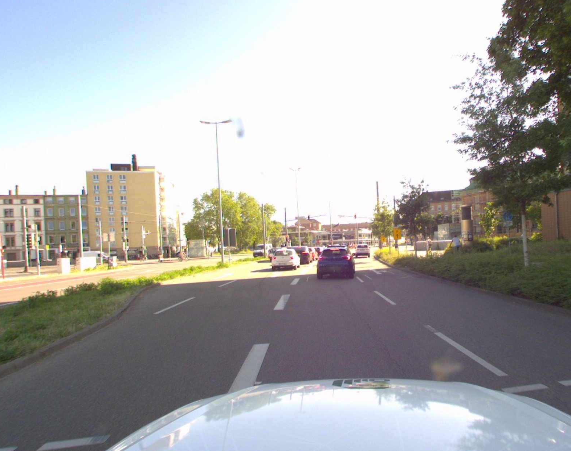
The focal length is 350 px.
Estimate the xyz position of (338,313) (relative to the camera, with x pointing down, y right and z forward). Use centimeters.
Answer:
(200, 127, 797)

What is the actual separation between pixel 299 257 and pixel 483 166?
17793mm

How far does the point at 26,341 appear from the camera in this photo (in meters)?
6.38

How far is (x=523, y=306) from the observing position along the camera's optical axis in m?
7.11

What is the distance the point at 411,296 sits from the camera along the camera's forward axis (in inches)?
379

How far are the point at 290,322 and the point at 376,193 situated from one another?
1843 inches

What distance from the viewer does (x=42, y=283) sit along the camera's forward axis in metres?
24.3

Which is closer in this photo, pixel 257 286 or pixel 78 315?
pixel 78 315

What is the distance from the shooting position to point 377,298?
981 cm

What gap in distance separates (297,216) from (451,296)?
43698mm

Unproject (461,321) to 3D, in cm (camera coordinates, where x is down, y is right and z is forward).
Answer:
(183, 343, 623)

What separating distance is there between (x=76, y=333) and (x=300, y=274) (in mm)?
13676

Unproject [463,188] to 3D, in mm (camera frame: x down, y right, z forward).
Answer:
(-7316, 34766, 63819)

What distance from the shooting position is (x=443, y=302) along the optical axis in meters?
8.55

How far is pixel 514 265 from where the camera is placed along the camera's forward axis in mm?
9215

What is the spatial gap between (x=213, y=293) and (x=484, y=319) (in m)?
9.25

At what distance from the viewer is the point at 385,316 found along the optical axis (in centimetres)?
718

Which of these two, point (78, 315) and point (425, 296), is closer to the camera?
point (78, 315)

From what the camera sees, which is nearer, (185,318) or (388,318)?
(388,318)

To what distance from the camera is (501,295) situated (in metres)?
8.60

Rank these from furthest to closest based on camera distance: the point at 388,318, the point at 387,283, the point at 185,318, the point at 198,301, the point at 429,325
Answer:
the point at 387,283 → the point at 198,301 → the point at 185,318 → the point at 388,318 → the point at 429,325

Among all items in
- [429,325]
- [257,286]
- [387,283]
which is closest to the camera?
[429,325]

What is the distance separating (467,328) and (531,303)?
299 centimetres
